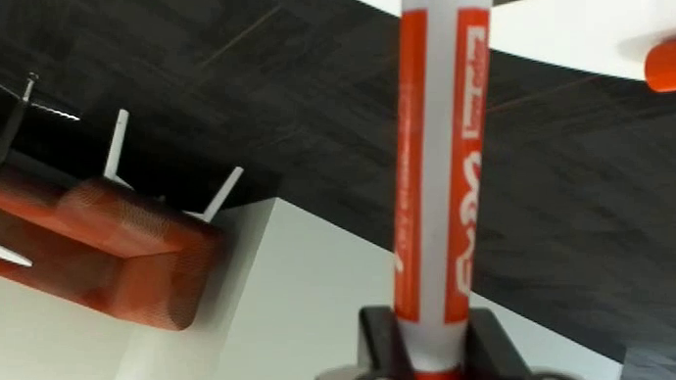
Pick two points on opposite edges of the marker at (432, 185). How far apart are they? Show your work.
Real span: about 1.7 cm
Edge pixels: (398, 185), (479, 187)
Span in pixels = sqrt((479 - 398)^2 + (187 - 185)^2) = 81 px
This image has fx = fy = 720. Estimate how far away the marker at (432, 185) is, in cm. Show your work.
Distance from the camera = focal length * real span / span in pixels = 720 * 1.7 / 81 = 15.1 cm
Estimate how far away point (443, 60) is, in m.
0.139
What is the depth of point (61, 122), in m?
3.923
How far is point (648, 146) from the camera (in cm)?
211.4
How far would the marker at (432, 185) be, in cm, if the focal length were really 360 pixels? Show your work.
Distance from the camera = focal length * real span / span in pixels = 360 * 1.7 / 81 = 7.6 cm
